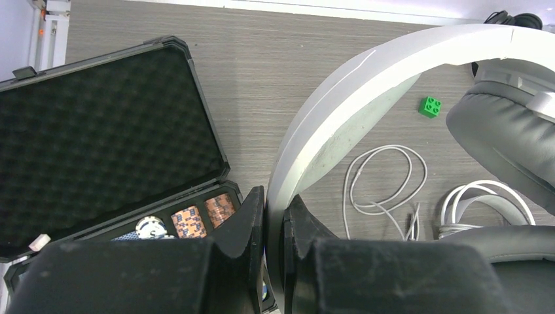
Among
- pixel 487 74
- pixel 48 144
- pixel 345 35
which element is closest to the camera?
pixel 487 74

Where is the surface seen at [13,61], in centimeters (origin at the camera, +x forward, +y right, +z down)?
(47.5, -44.8, -16.6)

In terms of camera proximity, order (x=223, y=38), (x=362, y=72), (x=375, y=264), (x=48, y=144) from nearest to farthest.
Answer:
(x=375, y=264)
(x=362, y=72)
(x=48, y=144)
(x=223, y=38)

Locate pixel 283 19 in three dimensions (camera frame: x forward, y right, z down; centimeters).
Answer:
(56.5, 1.3, -28.0)

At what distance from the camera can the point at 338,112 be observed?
9.8 cm

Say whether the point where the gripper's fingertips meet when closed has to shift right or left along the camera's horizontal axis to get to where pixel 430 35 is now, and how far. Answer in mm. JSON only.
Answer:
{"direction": "right", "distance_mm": 57}

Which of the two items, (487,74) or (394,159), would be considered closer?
(487,74)

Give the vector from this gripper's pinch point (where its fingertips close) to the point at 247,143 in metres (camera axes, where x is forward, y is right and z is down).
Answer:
(0.363, -0.052, -0.045)

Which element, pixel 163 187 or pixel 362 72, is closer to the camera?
pixel 362 72

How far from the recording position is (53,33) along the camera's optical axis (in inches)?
19.71

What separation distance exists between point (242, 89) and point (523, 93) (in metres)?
0.457

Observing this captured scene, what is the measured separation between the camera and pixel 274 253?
0.117 metres

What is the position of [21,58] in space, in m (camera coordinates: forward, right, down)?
(0.488, -0.446, -0.175)

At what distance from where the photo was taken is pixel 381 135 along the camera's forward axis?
556mm

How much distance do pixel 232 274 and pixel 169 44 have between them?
338 mm

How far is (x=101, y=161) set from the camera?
379mm

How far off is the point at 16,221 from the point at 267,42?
1.590 feet

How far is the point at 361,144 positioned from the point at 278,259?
46.3cm

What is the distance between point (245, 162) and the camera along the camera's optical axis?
1.659 feet

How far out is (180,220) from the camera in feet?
1.343

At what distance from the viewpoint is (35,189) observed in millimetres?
361

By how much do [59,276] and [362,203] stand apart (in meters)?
0.534

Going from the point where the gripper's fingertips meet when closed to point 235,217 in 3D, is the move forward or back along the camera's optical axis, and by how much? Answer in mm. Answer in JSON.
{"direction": "back", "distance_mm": 51}

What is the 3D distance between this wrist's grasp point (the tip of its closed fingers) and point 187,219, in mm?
300

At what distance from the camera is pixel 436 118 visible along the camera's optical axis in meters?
0.582

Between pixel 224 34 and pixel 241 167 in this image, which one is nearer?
pixel 241 167

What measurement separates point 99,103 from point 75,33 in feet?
0.854
